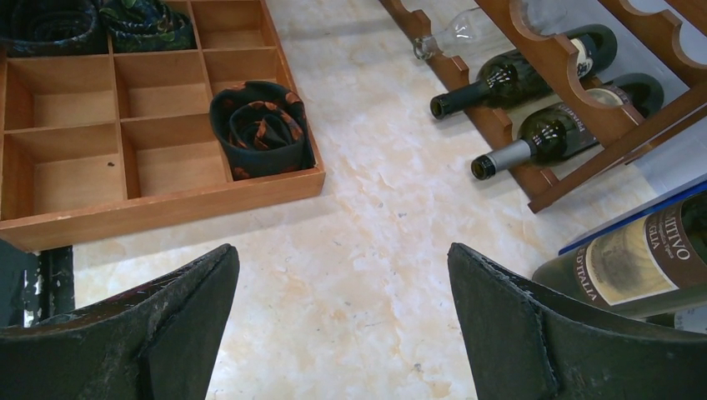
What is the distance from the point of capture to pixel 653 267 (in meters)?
0.26

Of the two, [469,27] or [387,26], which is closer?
[469,27]

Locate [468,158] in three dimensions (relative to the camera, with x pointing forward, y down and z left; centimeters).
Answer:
(46.0, -5.6, -14.7)

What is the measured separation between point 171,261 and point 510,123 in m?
0.41

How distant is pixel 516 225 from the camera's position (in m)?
0.43

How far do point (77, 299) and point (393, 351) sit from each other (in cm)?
27.5

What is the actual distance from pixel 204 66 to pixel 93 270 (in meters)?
0.22

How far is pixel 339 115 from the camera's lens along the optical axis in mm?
446

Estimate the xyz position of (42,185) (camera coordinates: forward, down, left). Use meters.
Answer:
(0.328, -0.016, 0.286)

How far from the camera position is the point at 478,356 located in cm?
11.5

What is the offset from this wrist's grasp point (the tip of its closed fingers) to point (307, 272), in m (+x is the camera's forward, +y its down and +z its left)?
(0.198, 0.047, 0.041)

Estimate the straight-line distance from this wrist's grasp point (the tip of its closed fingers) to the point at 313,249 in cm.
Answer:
21.6

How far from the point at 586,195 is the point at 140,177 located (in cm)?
53.4

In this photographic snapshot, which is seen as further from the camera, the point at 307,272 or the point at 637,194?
the point at 637,194

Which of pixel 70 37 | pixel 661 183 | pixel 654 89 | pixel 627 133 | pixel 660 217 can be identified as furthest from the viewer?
pixel 661 183

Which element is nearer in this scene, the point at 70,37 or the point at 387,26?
the point at 70,37

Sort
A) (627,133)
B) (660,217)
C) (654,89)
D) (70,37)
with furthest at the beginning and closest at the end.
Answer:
(654,89)
(70,37)
(627,133)
(660,217)

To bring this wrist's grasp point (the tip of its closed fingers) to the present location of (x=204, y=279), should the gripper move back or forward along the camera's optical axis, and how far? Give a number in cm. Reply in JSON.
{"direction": "back", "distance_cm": 3.8}

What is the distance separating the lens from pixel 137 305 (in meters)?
0.08

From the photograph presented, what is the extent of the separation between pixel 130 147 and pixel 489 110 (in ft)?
1.35

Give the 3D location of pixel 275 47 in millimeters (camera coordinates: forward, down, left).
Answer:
(410, -176, 89)

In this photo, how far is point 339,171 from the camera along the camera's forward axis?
1.342ft

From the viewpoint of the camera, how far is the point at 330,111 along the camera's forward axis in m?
0.45

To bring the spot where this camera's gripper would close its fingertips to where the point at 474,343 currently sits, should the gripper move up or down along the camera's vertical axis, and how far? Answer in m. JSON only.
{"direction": "down", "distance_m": 0.026}

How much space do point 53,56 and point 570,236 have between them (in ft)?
1.94

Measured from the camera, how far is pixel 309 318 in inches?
12.94

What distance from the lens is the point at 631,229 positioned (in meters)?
0.28
